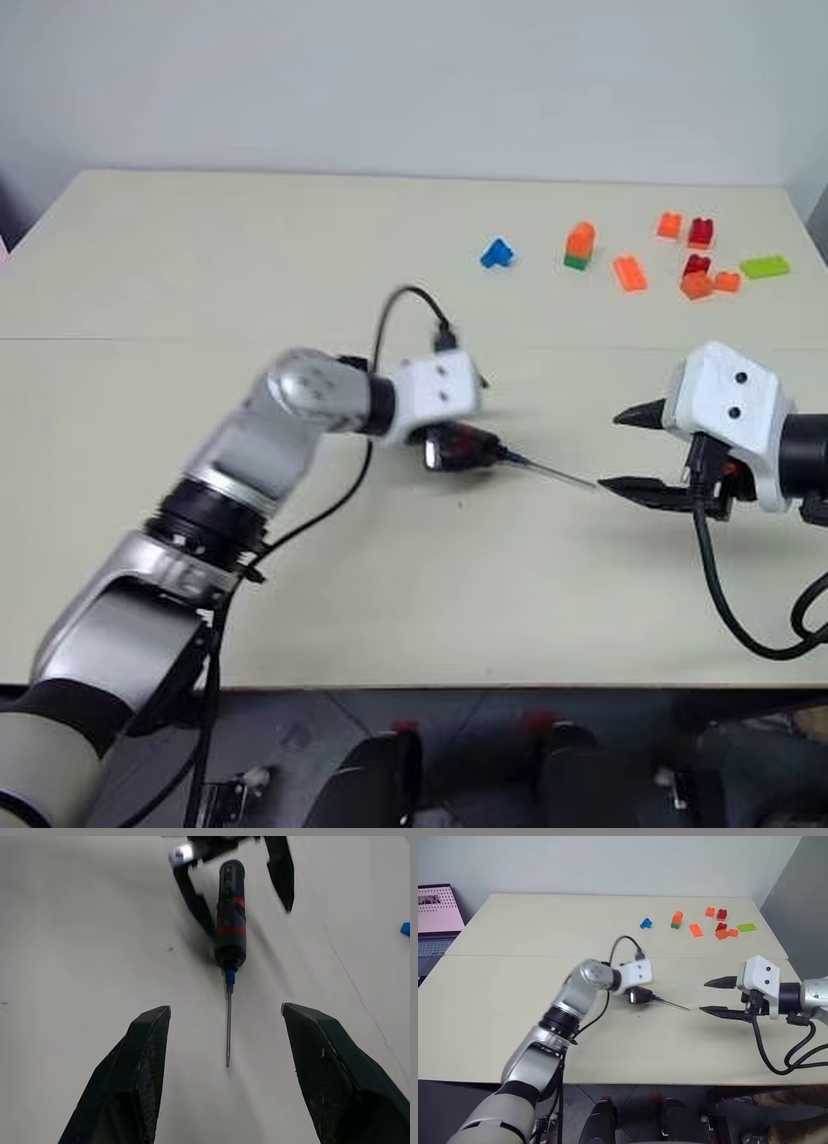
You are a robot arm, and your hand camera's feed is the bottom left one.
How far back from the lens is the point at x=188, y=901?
25 cm

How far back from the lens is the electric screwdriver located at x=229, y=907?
26 cm

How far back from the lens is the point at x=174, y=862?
23 cm

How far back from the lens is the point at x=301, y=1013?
8 cm

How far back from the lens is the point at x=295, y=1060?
9 cm

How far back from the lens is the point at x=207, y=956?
27 cm

